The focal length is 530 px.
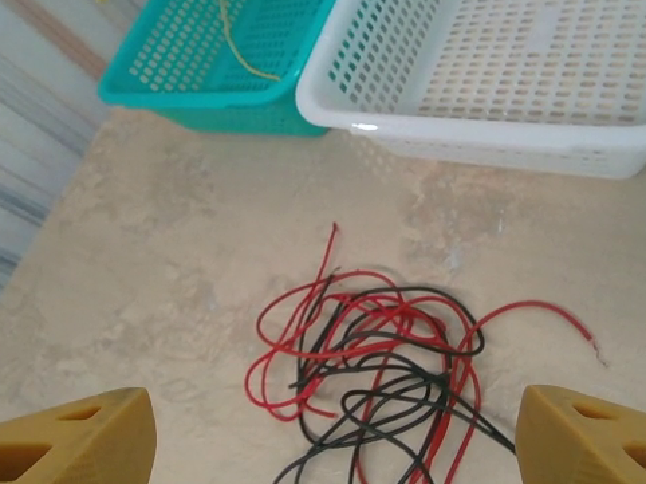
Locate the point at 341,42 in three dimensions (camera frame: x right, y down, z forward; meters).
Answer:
(0.014, -0.157, 0.409)

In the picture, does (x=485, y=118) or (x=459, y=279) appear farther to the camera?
(x=485, y=118)

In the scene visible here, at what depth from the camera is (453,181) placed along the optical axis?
0.421 m

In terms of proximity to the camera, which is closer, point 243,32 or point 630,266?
point 630,266

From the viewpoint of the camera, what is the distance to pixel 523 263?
14.46 inches

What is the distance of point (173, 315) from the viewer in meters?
0.503

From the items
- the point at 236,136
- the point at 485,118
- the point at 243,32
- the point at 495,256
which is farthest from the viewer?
the point at 243,32

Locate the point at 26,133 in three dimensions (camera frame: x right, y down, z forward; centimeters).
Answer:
(-39.9, -14.6, 70.5)

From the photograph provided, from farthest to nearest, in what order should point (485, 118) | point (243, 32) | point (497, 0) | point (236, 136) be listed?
1. point (243, 32)
2. point (236, 136)
3. point (497, 0)
4. point (485, 118)

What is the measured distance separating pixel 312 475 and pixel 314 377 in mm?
66

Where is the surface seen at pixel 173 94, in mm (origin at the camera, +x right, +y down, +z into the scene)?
(-134, -133, 471)

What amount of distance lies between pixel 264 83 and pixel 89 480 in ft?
1.809

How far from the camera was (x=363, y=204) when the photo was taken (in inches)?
17.85

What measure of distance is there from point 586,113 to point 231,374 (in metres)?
0.346

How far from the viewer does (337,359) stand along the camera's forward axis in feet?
1.323

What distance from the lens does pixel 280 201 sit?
50.0cm

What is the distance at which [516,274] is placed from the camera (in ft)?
1.203

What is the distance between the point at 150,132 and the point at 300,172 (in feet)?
0.833

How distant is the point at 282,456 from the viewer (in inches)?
15.43

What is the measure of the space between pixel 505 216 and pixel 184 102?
0.287m

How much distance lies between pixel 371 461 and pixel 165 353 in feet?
0.731

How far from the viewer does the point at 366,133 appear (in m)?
0.350
